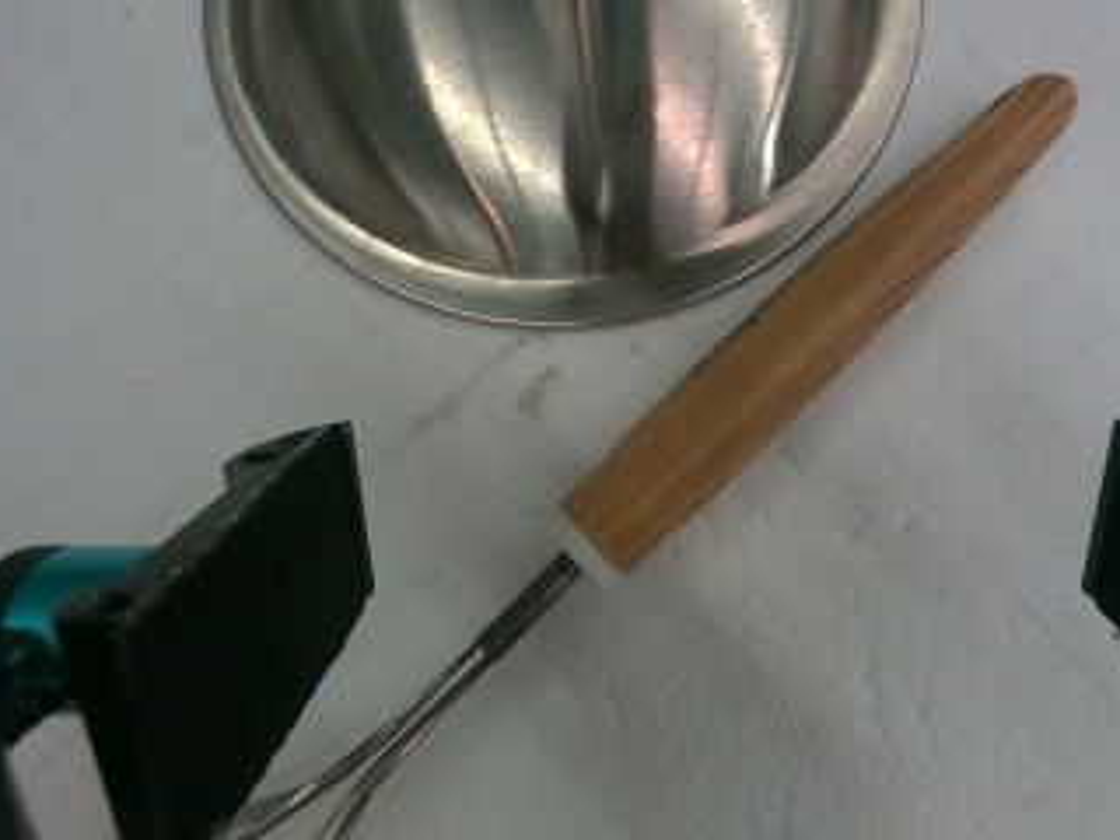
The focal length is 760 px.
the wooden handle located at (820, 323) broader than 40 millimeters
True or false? False.
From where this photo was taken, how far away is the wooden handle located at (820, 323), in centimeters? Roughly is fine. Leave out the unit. 13
